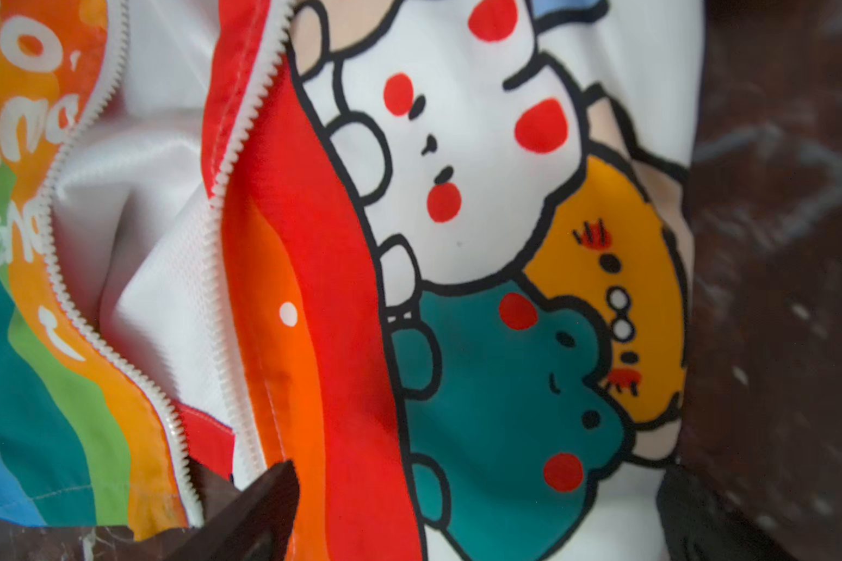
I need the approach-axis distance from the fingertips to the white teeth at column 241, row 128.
74 millimetres

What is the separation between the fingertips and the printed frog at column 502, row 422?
16 millimetres

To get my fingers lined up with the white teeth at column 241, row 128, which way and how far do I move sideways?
79 millimetres to the left

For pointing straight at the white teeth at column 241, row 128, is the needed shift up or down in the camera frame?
Up

